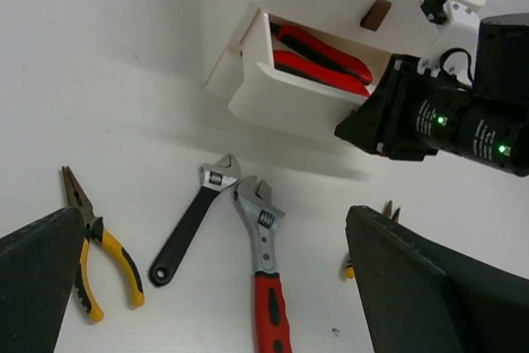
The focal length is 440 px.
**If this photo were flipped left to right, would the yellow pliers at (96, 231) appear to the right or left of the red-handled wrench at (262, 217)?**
Right

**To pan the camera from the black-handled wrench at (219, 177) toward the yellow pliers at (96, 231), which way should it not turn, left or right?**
Right

